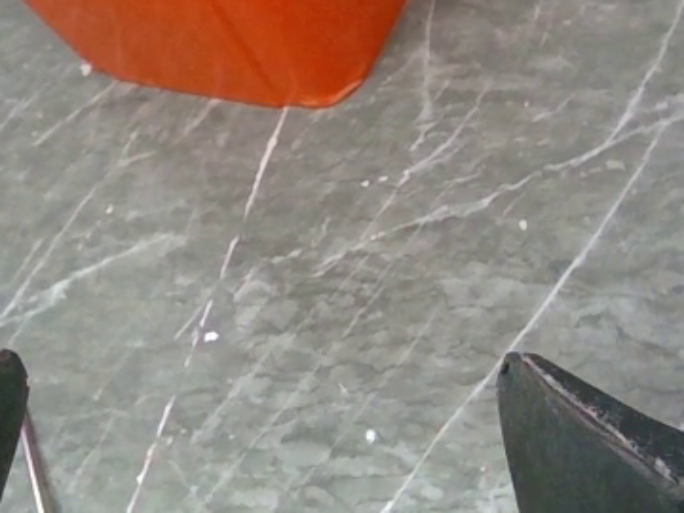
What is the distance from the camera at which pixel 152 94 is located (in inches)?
22.20

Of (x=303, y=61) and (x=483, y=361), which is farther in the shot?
(x=303, y=61)

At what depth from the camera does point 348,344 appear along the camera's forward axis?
1.401ft

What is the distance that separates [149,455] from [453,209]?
209 millimetres

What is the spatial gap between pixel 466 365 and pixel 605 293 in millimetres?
73

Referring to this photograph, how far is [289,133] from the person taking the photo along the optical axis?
0.504 m

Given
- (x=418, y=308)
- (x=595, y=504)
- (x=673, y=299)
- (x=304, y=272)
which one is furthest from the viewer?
(x=304, y=272)

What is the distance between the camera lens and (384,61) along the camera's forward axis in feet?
1.660

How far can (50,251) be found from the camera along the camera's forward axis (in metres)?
0.527

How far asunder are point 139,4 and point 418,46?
167mm

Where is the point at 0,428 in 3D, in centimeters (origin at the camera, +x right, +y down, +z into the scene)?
(-5.8, 2.9, 13.7)

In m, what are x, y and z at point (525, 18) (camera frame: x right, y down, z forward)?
(0.105, -0.138, 0.486)

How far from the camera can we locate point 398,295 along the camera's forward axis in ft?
1.413

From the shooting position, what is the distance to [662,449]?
3.80 inches

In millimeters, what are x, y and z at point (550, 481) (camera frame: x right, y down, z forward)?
(30, 33, 122)

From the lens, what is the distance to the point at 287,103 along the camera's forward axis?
1.679 feet

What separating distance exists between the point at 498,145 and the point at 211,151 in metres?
0.181

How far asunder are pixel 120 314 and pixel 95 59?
0.198 meters

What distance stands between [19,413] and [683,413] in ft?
0.981

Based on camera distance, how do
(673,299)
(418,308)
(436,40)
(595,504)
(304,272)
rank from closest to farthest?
(595,504)
(673,299)
(418,308)
(304,272)
(436,40)

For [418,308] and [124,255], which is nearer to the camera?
[418,308]

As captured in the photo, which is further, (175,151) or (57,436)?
(175,151)

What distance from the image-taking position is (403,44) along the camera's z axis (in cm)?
50.7
